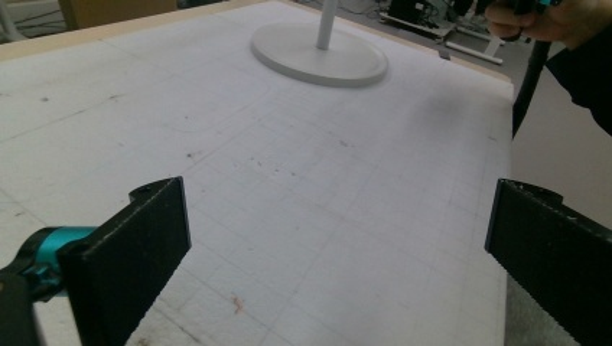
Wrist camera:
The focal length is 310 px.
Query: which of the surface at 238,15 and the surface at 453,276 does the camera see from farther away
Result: The surface at 238,15.
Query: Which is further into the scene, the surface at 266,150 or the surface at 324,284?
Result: The surface at 266,150.
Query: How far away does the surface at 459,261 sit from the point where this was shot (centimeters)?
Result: 23.2 cm.
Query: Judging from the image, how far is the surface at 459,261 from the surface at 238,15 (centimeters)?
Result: 55.0 cm.
